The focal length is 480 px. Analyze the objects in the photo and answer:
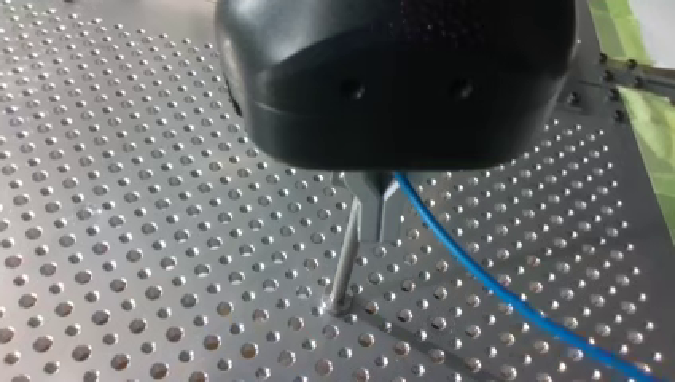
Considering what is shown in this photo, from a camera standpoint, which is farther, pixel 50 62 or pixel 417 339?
pixel 50 62

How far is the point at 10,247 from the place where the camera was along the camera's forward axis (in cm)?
27.6

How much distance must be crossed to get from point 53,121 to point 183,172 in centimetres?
10.2

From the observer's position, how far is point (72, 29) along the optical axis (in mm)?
403

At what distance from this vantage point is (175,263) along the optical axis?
283mm

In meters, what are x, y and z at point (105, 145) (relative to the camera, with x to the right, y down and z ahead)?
(-0.161, -0.041, 0.330)

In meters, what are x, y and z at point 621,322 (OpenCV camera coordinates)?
(0.171, 0.071, 0.298)

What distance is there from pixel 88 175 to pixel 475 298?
0.258m

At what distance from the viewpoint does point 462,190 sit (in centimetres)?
34.9

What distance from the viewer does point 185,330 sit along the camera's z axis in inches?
10.17

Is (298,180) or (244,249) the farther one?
(298,180)

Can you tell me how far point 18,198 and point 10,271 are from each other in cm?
5.3

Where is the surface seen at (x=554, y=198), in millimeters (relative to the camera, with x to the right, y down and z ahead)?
(156, -6, 357)

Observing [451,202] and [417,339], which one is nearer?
[417,339]

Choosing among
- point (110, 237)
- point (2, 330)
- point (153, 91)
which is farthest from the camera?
point (153, 91)

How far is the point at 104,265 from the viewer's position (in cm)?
27.7

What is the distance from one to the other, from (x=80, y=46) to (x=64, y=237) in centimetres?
18.9

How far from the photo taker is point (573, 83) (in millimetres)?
451

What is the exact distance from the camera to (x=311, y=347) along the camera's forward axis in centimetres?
26.4

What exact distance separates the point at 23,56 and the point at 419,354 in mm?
367

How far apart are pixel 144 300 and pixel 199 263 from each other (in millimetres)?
36

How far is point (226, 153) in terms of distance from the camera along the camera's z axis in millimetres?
341

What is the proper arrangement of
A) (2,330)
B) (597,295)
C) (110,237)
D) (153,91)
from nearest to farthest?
1. (2,330)
2. (110,237)
3. (597,295)
4. (153,91)
